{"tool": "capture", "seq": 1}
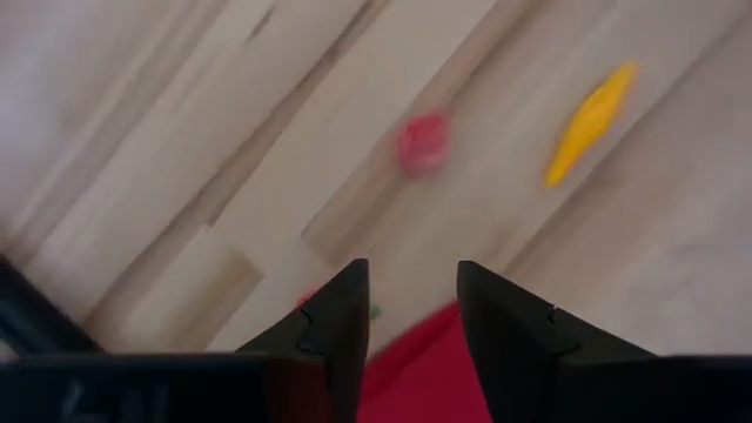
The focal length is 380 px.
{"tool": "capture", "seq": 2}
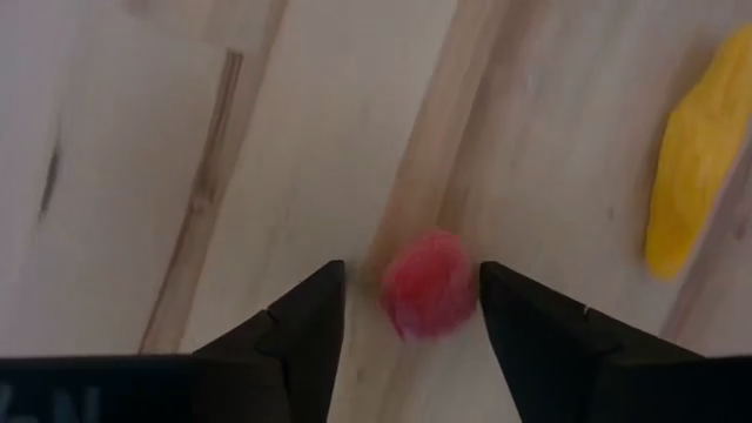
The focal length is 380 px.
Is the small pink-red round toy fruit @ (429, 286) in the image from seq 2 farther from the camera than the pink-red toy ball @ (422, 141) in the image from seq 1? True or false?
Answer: false
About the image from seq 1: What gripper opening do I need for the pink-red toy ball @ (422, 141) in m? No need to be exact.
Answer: 0.03 m
